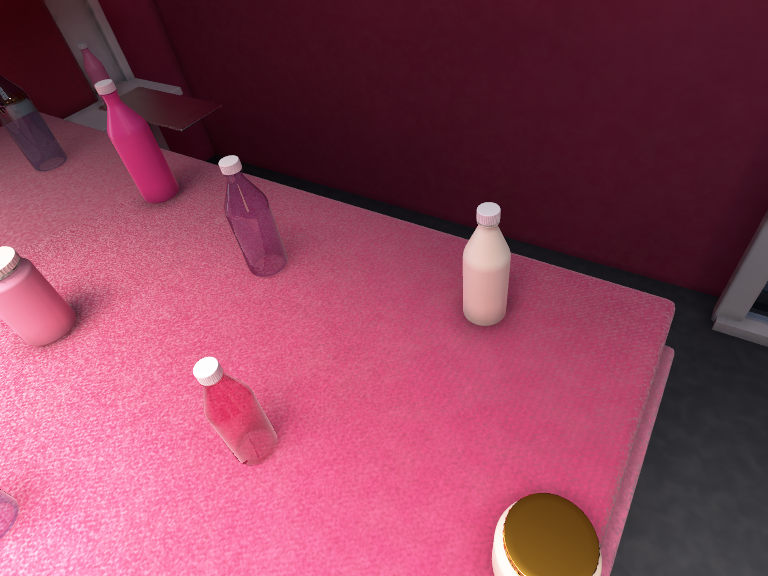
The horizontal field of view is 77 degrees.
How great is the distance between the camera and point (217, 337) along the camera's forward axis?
2.609ft

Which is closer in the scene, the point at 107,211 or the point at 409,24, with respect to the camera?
the point at 107,211

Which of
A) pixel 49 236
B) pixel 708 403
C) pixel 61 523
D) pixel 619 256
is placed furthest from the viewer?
pixel 619 256

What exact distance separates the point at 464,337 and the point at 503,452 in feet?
0.611

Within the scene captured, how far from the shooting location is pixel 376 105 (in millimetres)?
1964

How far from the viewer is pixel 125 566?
0.564 m

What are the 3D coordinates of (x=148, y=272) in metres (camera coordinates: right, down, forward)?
(-0.452, -0.030, 0.933)

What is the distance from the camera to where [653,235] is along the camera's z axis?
66.14 inches

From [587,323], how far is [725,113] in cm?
101.7

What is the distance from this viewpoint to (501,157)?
1805 mm

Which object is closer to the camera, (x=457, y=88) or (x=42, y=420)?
(x=42, y=420)

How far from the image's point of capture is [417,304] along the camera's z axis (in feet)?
2.604

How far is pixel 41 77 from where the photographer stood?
173.0cm

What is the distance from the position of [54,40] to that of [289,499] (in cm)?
192.0

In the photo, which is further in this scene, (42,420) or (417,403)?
(42,420)

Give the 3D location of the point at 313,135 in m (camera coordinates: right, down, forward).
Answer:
(-0.331, -0.716, 2.285)

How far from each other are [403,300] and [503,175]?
3.995 feet

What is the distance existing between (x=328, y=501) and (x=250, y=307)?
370mm

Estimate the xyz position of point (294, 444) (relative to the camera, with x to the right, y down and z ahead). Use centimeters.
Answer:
(-11.9, 20.8, 64.6)

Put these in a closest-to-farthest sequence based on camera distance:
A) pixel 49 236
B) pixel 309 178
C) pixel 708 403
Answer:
1. pixel 49 236
2. pixel 708 403
3. pixel 309 178

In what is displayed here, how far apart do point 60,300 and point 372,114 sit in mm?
1478

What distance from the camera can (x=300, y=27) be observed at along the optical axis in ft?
6.278

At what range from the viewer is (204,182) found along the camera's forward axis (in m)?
1.140
